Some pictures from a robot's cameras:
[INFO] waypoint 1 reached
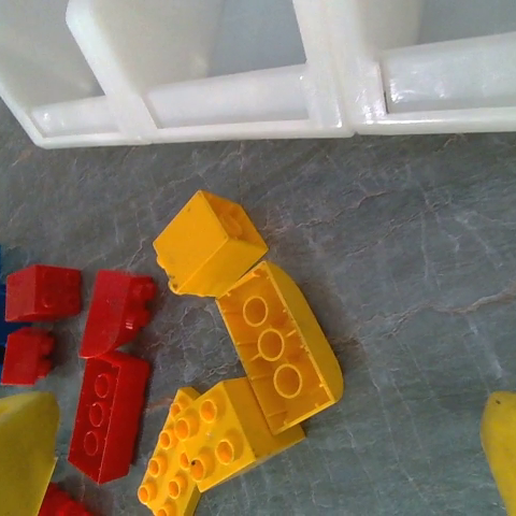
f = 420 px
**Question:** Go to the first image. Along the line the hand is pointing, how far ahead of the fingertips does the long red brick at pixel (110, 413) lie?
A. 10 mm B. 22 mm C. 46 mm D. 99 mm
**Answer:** D. 99 mm

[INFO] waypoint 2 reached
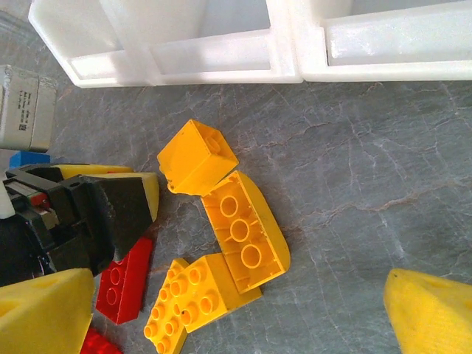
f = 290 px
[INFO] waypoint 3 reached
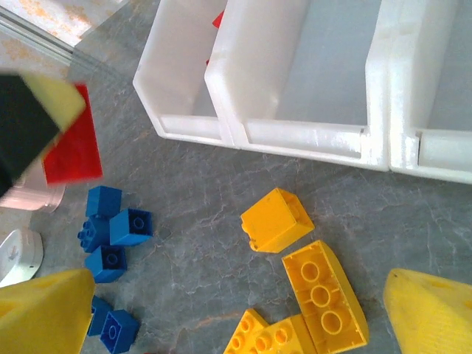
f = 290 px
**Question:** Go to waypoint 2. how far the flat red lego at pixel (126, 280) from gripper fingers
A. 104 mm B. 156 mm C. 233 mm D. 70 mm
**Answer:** B. 156 mm

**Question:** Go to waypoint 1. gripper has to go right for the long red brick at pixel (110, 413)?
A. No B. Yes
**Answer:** A. No

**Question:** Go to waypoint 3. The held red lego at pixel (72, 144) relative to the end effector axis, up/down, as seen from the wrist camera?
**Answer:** Up 11 mm.

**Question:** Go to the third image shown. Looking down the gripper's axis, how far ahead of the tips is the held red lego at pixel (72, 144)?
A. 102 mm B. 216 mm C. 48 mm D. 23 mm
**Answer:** A. 102 mm

